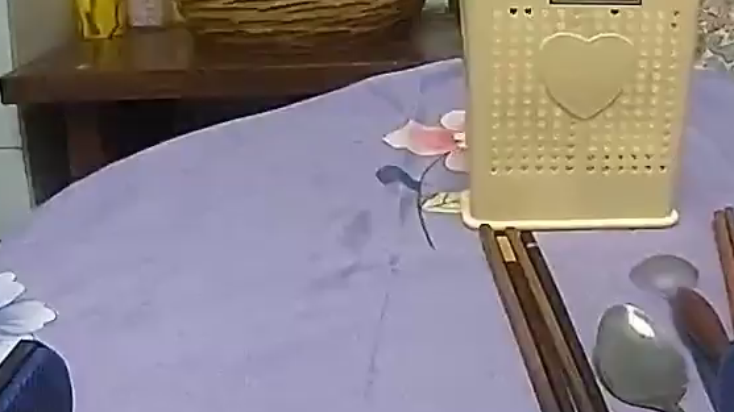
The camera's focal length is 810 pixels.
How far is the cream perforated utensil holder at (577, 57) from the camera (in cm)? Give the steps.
Actual span: about 12.9 cm
Opposite edges: (468, 94), (687, 94)
Span in the image = 687 - 468 = 219 px
Distance from the camera = focal length * actual span / span in the image = 810 * 12.9 / 219 = 47.7 cm
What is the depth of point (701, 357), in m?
0.332
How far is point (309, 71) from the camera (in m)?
0.989
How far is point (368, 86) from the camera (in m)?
0.761
